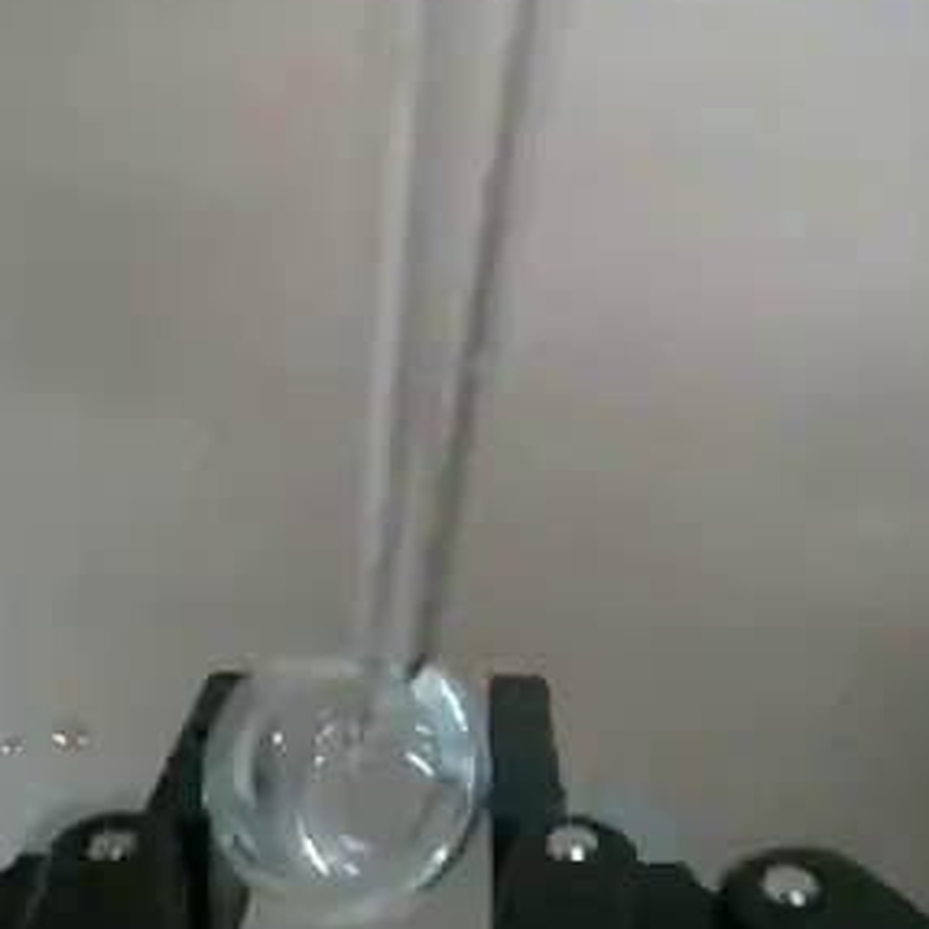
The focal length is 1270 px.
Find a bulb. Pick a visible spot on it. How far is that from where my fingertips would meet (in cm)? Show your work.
Where the fingertips would meet: at (380, 742), depth ≈ 15.6 cm
Bulb: at (345, 768), depth ≈ 13.7 cm
Forward = object depth - fingertip depth = 13.7 - 15.6 = -1.9 cm
Right of the fingertips ≈ -0.3 cm
Down from the fingertips ≈ -0.3 cm
Total distance = √(forward² + right² + down²) = √((-1.9)² + (-0.3)² + (-0.3)²) = 1.9 cm
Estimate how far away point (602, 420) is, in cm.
30.3
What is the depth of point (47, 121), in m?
0.314
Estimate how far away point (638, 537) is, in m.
0.298
